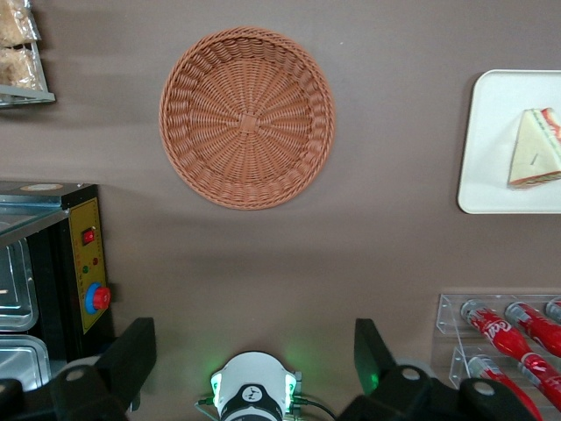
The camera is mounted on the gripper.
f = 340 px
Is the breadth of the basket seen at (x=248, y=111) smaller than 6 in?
No.
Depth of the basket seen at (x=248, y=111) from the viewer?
Around 23.6 in.
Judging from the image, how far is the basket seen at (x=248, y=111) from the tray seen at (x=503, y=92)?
Around 18.3 in.
